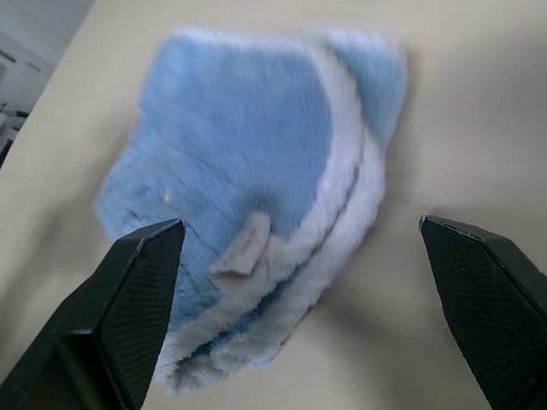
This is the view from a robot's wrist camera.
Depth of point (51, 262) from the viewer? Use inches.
10.8 in

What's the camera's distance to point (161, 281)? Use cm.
8.2 cm

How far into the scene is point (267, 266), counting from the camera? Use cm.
10.9 cm

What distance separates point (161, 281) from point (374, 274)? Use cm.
6.0 cm

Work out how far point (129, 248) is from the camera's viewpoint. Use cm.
7.2 cm

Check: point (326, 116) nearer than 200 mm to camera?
Yes

